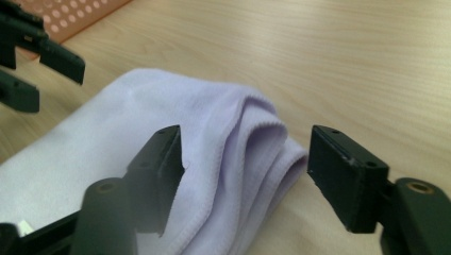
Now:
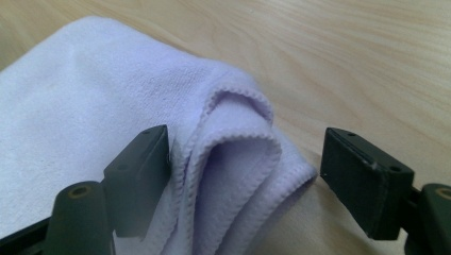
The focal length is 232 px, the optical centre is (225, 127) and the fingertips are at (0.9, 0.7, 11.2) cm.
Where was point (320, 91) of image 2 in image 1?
[304, 110]
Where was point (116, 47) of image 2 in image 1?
[165, 84]
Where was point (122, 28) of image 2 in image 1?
[166, 73]
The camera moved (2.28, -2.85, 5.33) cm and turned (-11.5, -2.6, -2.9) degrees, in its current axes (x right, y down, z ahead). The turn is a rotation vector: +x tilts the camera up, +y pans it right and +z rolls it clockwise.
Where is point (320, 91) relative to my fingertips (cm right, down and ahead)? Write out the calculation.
Match in image 1: (304, 110)
Lens distortion: small
Corrected for the turn = (304, 110) rotated by (11.5, 2.6, 2.9) degrees = (321, 66)
Shift in y = 66 - 91 = -25 px
Pixels from centre = 66 - 127 = -61 px
Depth = (focal length * move down - pixels from centre * move ahead) / shift = (232 * (-2.85) - (-61) * 5.33) / (-25) = (-661.2 - (-325.13)) / (-25) = -336.07 / (-25) = 13.4 cm
Right of the camera = (x - centre x) * depth / focal length = (320 - 225) * 13.4 / 232 = 5.5 cm
Down from the camera = (y - centre y) * depth / focal length = (91 - 127) * 13.4 / 232 = -2.1 cm
From the fingertips = (right, down, depth) - fingertips = (5.5, -2.1, 13.4) - (0.9, 0.7, 11.2) = (4.6, -2.8, 2.2) cm
Between the fingers? no
